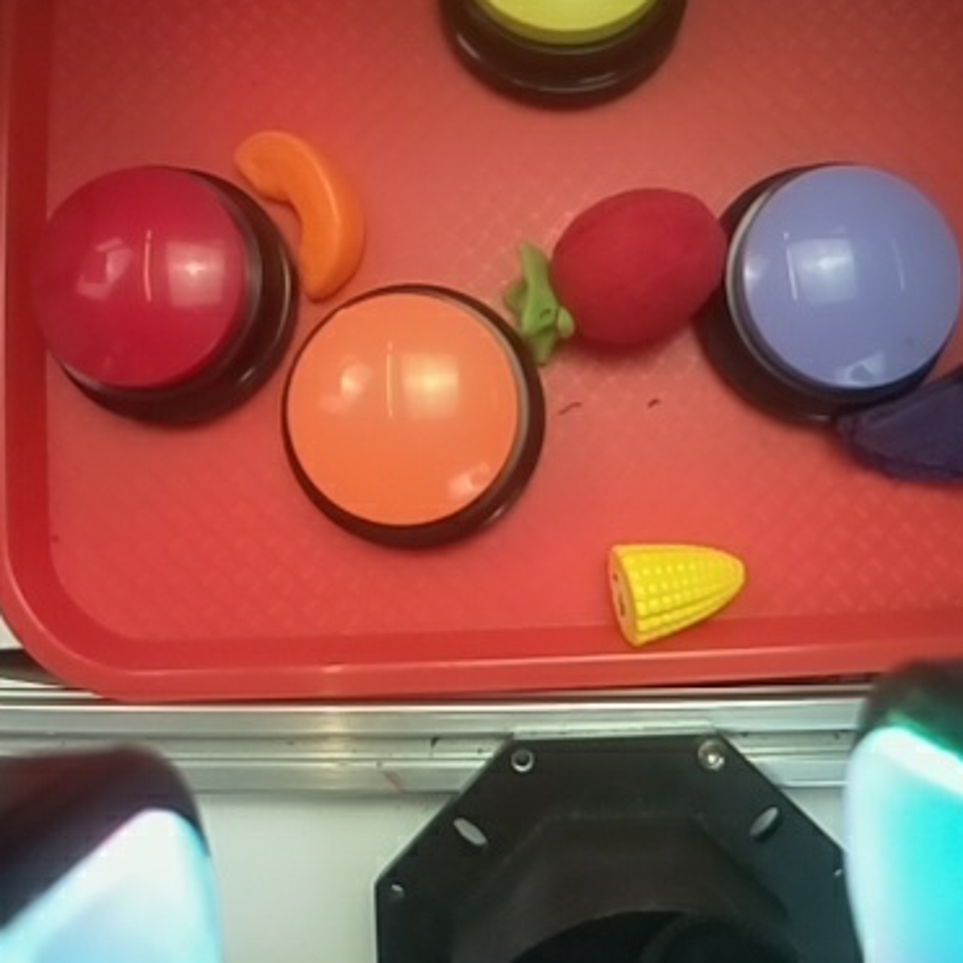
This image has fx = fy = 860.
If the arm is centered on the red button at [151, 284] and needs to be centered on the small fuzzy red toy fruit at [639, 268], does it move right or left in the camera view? Right
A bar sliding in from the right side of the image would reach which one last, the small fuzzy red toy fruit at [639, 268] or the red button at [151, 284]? The red button
